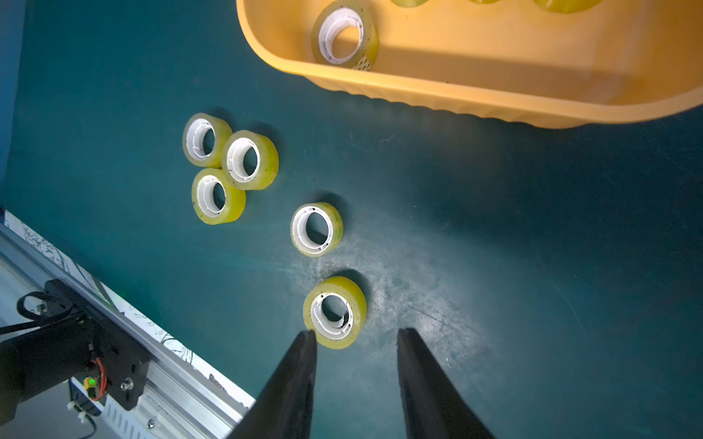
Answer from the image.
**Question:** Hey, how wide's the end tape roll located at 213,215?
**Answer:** 49 millimeters.

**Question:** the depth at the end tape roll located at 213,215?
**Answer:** 224 millimeters.

